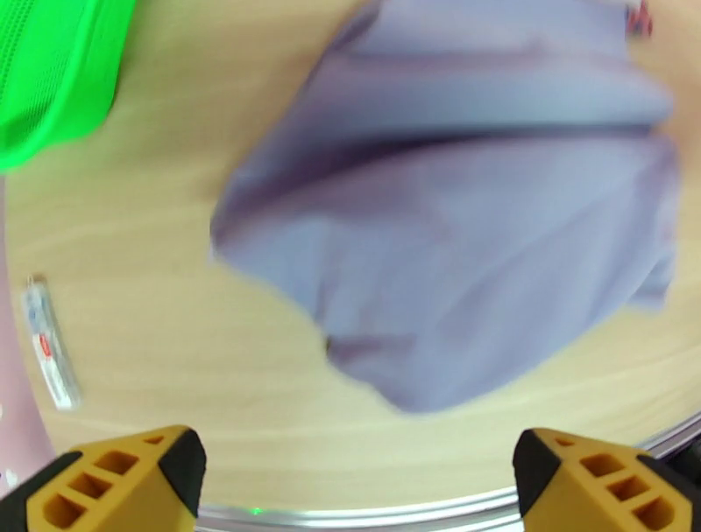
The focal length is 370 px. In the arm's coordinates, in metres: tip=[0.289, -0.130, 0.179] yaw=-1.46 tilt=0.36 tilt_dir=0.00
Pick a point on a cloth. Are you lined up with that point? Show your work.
Cloth: at (468, 174)
Going straight down, the gripper lands at: (346, 314)
Gap right in the picture ~ 0.081 m
Gap up in the picture ~ 0.096 m
Picture right, in the arm's axes = (cos(yaw), sin(yaw)) = (cos(-1.46), sin(-1.46)) = (0.111, -0.994)
Picture up, in the arm's axes = (-sin(yaw), cos(yaw)) = (0.994, 0.111)
Move = gap right * picture right + gap up * picture up = 0.081 * (0.111, -0.994) + 0.096 * (0.994, 0.111) = (0.104, -0.070) m
New position = tip + move = (0.289, -0.130) + (0.104, -0.070) = (0.393, -0.200) m
Length of the move = sqrt(0.104**2 + (-0.070)**2) = 0.125 m
Lined up (within 0.02 m)? 0.125 >= 0.02, so no
